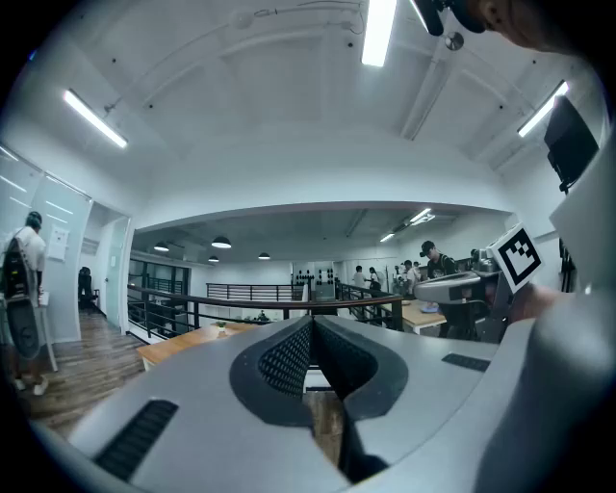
What's the 3D distance the surface at (232, 149) to the surface at (295, 289)? 6.44 m.
Which would the camera see as farther away: the surface at (220, 265) or the surface at (345, 168)? The surface at (220, 265).
Estimate depth: the surface at (257, 296). 6.86 m.
Pick the nearer of the surface at (232, 149) and the surface at (295, 289). The surface at (232, 149).
distance from camera to the surface at (243, 176)? 1.86 m.
camera to the surface at (207, 171) distance pls 1.97 m.
How far apart, point to point, are the surface at (257, 296) and the surface at (220, 265)? 2.51 m.
